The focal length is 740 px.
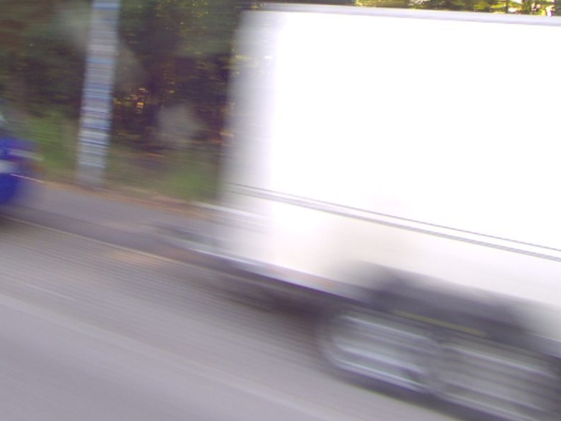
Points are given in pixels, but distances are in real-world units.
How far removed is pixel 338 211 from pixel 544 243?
1.34 m

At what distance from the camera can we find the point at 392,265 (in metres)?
4.91

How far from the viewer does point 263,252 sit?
17.8 feet

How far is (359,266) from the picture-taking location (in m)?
5.03

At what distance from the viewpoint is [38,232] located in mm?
8374

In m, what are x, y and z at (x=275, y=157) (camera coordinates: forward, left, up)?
(5.34, 0.04, 0.37)

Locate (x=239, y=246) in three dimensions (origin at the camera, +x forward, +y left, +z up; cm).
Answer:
(591, 33, -27)

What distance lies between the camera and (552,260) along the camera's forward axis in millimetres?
4434

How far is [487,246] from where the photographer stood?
181 inches

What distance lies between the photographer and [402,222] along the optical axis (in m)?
4.87

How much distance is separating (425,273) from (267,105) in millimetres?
1593

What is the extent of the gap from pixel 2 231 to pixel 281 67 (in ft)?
14.5

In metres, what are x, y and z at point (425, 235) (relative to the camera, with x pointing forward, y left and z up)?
(4.79, -0.92, -0.15)

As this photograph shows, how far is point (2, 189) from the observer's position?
774cm

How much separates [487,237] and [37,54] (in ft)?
36.9

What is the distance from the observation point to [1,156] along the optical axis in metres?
7.72
